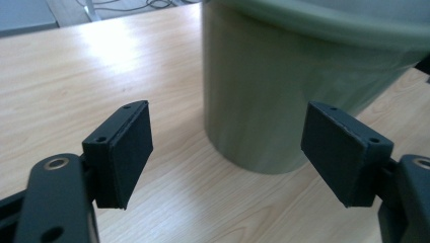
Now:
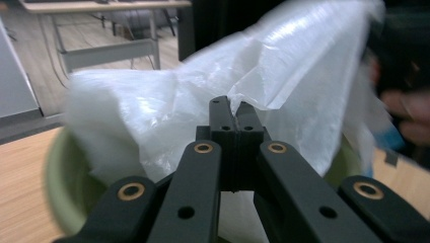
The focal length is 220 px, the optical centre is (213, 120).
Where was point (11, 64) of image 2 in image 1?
out of view
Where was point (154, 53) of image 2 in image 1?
out of view
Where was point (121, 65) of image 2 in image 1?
out of view
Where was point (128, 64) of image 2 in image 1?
out of view
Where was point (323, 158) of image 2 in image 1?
out of view
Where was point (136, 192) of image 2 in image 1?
on the gripper
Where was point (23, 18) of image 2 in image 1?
out of view
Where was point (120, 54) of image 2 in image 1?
out of view
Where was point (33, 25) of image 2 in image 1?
out of view
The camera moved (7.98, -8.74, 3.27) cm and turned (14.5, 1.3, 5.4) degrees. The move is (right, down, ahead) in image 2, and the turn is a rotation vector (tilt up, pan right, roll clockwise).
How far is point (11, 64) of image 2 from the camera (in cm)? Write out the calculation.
Match in image 1: out of view, so can't triangulate
Estimated depth ~ 134.1 cm
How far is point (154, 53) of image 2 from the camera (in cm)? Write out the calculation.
Match in image 1: out of view, so can't triangulate
Estimated depth ~ 202.6 cm
